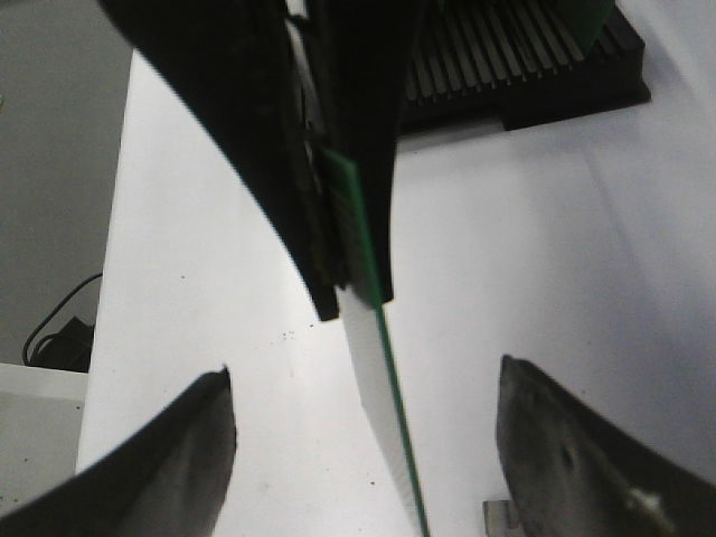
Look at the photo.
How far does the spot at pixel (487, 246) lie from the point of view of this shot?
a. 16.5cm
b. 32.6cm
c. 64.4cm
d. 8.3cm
b.
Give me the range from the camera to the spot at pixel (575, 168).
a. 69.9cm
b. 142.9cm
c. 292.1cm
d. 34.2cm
d.
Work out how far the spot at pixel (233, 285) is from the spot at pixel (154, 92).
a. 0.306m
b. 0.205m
b.
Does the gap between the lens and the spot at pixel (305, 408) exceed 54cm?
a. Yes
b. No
b.
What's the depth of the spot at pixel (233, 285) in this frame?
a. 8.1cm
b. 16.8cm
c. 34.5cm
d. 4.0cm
c.
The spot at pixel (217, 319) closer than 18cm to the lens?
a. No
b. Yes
a.
